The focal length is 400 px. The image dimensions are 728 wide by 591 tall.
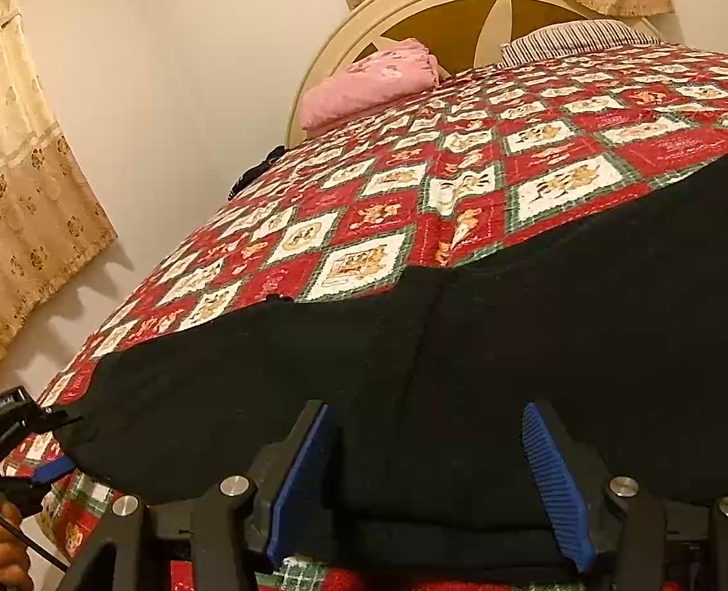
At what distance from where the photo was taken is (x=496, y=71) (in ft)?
3.774

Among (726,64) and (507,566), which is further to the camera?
(726,64)

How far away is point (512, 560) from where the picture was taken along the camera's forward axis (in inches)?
3.35

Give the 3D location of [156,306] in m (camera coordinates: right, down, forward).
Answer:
(-0.312, 0.015, 0.534)

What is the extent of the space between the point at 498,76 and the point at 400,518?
4.209 feet

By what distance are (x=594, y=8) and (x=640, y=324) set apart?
185.2cm

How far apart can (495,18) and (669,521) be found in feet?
6.218

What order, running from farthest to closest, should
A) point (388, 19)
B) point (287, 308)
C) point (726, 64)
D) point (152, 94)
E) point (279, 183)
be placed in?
point (152, 94) > point (388, 19) > point (279, 183) > point (726, 64) > point (287, 308)

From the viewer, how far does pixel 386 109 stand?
137.4cm

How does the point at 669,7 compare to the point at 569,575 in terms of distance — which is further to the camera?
the point at 669,7

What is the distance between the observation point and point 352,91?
4.577 feet

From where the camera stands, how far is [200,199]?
204.3 centimetres

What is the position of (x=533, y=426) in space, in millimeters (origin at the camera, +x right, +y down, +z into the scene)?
(46, 37, 99)

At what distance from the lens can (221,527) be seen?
0.206 ft

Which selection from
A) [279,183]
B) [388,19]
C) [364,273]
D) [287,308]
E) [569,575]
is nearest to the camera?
[569,575]

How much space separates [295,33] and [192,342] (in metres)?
1.959

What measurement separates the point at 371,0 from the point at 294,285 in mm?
1770

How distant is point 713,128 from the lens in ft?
0.626

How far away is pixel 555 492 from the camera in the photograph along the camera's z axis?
75 millimetres

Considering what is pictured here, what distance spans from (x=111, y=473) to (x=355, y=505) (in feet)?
0.693

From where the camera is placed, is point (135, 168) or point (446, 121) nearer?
point (446, 121)

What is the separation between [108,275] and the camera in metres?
1.467

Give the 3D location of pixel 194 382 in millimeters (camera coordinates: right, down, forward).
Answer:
(-118, 58, 250)
